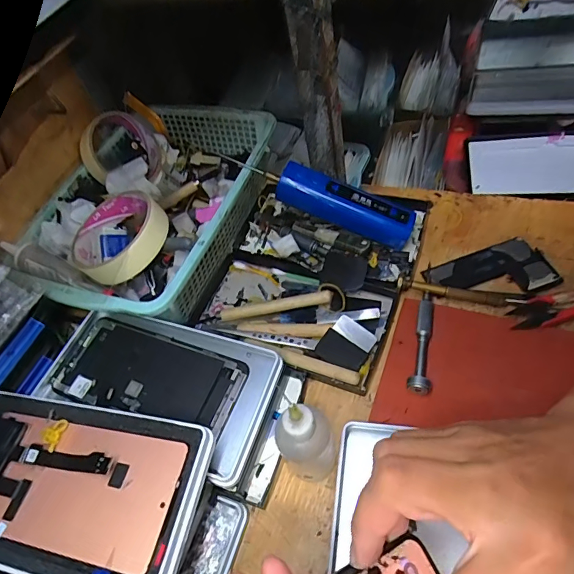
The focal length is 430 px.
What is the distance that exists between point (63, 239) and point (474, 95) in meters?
0.521

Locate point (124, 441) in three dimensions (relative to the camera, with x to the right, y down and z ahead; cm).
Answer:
(-10.6, 10.1, 27.9)

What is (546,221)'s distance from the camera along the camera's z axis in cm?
39.5

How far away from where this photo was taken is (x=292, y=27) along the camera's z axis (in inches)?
12.88

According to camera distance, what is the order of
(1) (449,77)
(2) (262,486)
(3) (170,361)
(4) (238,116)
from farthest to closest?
(1) (449,77) > (4) (238,116) > (3) (170,361) > (2) (262,486)

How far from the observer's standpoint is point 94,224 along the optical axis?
0.379 meters

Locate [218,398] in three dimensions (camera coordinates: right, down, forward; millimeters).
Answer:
(-52, 85, 324)

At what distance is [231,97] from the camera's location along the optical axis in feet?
2.329

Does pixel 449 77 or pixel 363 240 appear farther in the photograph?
pixel 449 77

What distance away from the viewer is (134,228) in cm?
39.2

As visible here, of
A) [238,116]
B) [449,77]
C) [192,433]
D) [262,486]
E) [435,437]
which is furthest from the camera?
[449,77]

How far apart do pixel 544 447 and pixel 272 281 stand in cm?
26.6

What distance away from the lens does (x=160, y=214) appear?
36.6 centimetres

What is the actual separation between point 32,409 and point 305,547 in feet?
0.707

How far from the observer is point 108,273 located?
0.342 m

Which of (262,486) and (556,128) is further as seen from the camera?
(556,128)

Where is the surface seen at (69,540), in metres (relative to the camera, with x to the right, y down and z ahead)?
(-0.127, 0.148, 0.249)

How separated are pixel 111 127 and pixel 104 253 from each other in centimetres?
19.3

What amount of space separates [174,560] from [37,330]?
0.679 feet

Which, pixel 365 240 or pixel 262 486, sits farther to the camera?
pixel 365 240

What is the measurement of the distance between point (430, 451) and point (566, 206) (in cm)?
32.0

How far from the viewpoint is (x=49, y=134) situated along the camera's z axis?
417 mm

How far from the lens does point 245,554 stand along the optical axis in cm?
29.2
